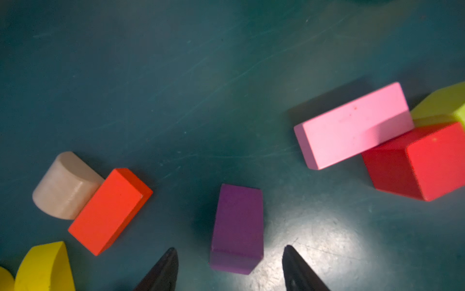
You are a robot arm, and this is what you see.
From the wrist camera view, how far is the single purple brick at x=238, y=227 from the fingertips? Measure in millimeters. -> 15
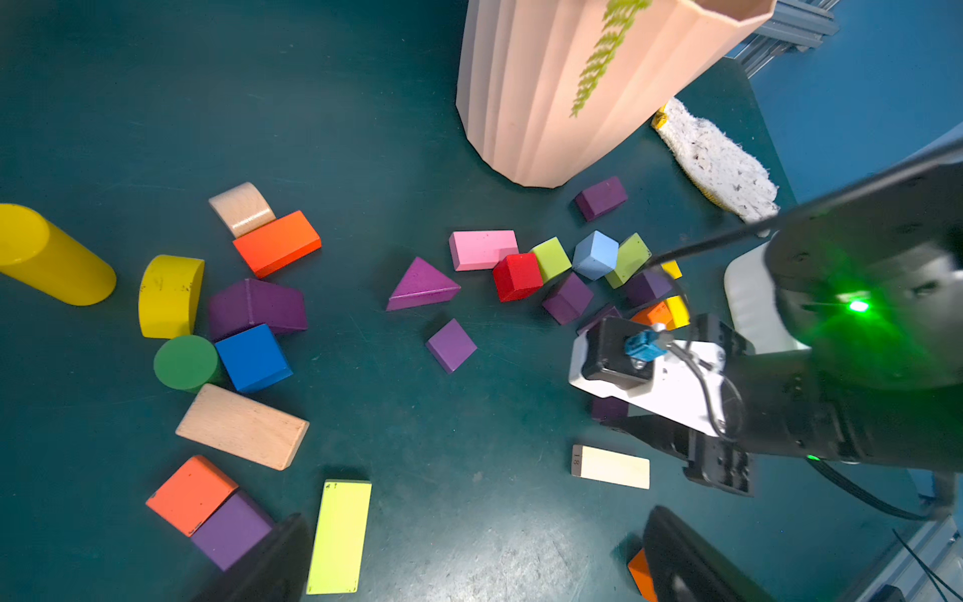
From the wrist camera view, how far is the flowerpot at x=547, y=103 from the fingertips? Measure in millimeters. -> 254
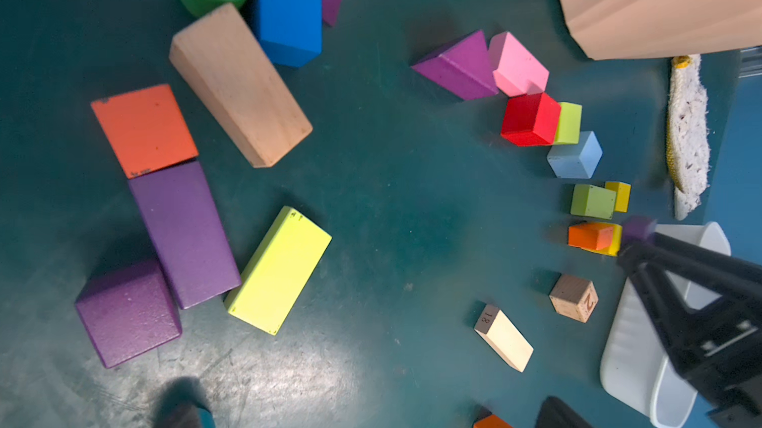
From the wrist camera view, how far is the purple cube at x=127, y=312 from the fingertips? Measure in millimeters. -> 104
